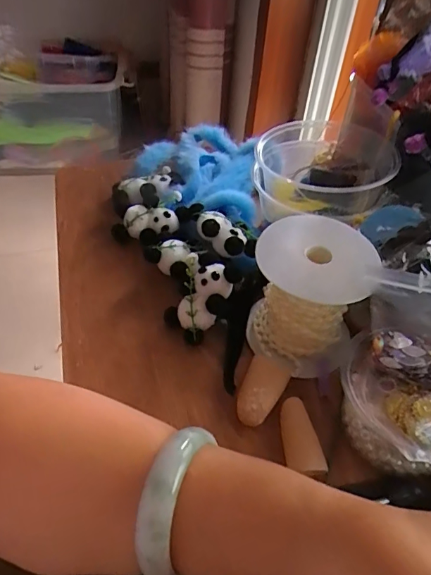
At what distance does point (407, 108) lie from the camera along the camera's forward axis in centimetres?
36.8

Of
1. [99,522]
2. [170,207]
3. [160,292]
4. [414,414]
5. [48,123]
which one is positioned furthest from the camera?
[48,123]

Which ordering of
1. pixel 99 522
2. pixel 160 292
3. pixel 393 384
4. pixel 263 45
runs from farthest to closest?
pixel 263 45 → pixel 160 292 → pixel 393 384 → pixel 99 522

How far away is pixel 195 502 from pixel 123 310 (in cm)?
18.5

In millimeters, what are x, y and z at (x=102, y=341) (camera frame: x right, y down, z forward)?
(-84, 40, 340)

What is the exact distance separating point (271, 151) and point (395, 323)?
20.9 cm

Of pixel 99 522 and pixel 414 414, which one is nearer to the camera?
pixel 99 522

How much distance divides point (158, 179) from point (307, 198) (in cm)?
13.5

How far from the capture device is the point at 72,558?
0.225 metres

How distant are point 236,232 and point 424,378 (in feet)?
0.565

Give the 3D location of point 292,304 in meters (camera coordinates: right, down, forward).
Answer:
(0.049, 0.011, 0.292)

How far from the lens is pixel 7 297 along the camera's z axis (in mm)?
1471

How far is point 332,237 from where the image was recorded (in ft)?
0.971

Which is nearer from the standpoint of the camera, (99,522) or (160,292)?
(99,522)

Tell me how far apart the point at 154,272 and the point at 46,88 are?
115.0 cm

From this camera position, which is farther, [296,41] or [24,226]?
[24,226]

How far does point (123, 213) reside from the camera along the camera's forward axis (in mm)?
401

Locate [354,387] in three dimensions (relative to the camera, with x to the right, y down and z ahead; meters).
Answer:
(0.088, 0.063, 0.290)

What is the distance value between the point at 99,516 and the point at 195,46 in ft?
3.719

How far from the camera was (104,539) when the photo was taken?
218mm

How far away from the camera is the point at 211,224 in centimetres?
36.9

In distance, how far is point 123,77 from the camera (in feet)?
4.377

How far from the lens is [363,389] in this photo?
287mm
